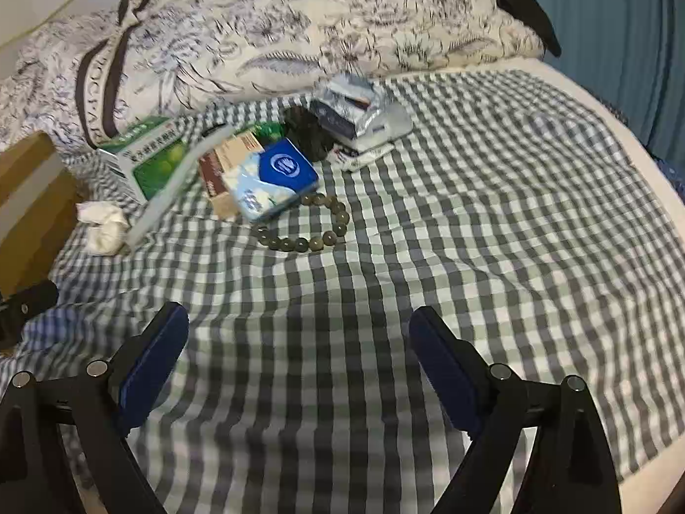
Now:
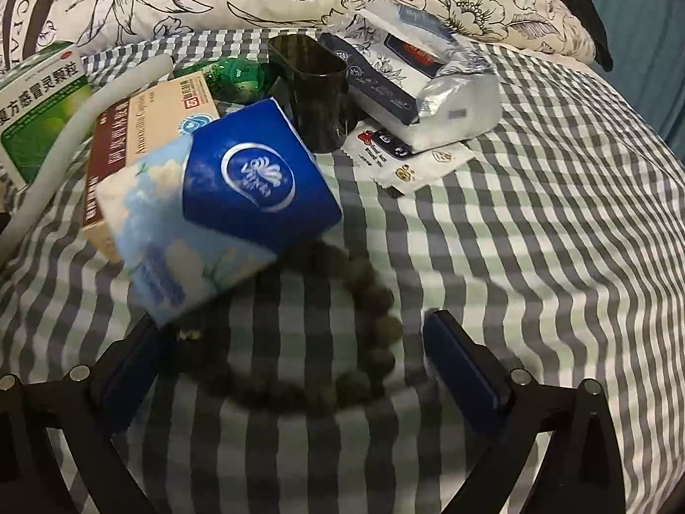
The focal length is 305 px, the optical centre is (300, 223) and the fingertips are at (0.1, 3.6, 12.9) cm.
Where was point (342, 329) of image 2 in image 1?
[325, 221]
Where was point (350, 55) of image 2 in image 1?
[326, 110]
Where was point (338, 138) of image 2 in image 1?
[323, 154]
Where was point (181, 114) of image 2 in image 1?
[246, 152]
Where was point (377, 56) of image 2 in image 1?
[341, 107]
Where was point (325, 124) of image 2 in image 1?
[314, 148]
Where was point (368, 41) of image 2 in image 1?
[336, 100]
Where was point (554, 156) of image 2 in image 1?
[456, 136]
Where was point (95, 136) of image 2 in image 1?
[200, 167]
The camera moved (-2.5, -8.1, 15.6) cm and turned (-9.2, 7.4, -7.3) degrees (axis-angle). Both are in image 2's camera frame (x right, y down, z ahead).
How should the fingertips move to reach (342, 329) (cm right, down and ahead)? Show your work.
In image 1: (325, 221)
Lens distortion: small
With the camera's turn undone = (325, 221) rotated by (9.2, -7.4, 7.3) degrees = (289, 172)
Shift in y = 172 - 329 = -157 px
Pixels from centre = 172 - 223 = -51 px
Depth = (focal length * move down - pixels from centre * move ahead) / shift = (305 * (-8.1) - (-51) * 15.6) / (-157) = (-2470.5 - (-795.6)) / (-157) = -1674.9 / (-157) = 10.7 cm
Right of the camera: about 1.6 cm
Down from the camera: about 3.9 cm
From the fingertips = (right, down, depth) - fingertips = (1.6, 3.9, 10.7) - (0.1, 3.6, 12.9) = (1.5, 0.3, -2.2) cm
Between the fingers? yes
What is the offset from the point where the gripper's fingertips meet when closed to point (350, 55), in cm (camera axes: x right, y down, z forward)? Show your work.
In image 1: (326, 110)
Lens distortion: significant, but it mostly cancels in the depth
With the camera's turn undone = (326, 110) rotated by (9.2, -7.4, 7.3) degrees = (305, 53)
Shift in x = 305 - 350 = -45 px
Pixels from centre = 305 - 300 = 5 px
Depth = (focal length * move right - pixels from centre * move ahead) / shift = (305 * (-2.5) - 5 * 15.6) / (-45) = (-762.5 - 78) / (-45) = -840.5 / (-45) = 18.7 cm
Right of the camera: about 3.5 cm
Down from the camera: about -11.6 cm
From the fingertips = (right, down, depth) - fingertips = (3.5, -11.6, 18.7) - (0.1, 3.6, 12.9) = (3.4, -15.2, 5.8) cm
Between the fingers? no
